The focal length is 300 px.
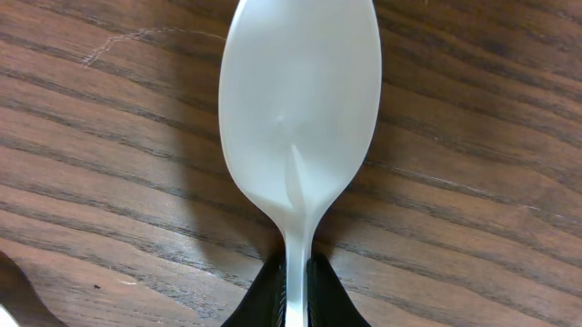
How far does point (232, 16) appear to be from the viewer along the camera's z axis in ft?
0.23

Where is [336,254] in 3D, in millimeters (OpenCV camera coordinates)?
(14, 29, 94)

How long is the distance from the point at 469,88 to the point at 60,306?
14.7 cm

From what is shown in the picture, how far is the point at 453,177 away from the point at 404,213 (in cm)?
1.7

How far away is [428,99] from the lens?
0.08 metres

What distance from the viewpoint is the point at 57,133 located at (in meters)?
0.08

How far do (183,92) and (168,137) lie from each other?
13 mm

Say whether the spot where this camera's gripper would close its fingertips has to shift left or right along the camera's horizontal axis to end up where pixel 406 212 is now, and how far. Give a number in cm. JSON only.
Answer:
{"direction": "right", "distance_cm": 3.5}

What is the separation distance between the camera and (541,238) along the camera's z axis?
0.09m

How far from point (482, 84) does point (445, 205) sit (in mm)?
35

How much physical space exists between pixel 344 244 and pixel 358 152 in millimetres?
32

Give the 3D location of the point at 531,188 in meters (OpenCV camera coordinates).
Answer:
(0.071, 0.007, 0.087)

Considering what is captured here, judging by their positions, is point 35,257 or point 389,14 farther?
point 35,257

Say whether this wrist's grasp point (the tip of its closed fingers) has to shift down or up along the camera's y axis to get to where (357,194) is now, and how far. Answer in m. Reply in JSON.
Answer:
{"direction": "up", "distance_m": 0.025}

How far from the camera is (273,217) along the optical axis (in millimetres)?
86

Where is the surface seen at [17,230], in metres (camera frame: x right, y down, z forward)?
(-0.085, 0.021, 0.091)

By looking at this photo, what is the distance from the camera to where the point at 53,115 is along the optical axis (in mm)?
78

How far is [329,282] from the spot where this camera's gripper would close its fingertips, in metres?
0.03

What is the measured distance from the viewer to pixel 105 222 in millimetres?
90

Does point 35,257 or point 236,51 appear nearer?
point 236,51

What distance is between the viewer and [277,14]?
0.223 feet

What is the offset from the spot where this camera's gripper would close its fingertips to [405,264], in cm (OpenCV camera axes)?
(3.7, -0.1, 0.1)

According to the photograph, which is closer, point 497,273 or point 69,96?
point 69,96

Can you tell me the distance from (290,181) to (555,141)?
7.5 cm

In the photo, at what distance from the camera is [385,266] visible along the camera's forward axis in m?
0.10
